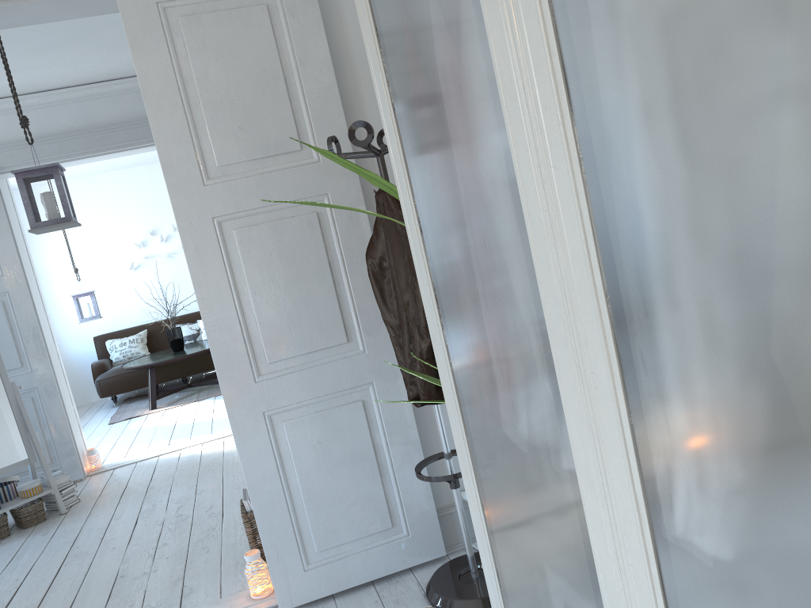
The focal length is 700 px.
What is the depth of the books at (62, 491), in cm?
469.6
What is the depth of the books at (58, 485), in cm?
469.6
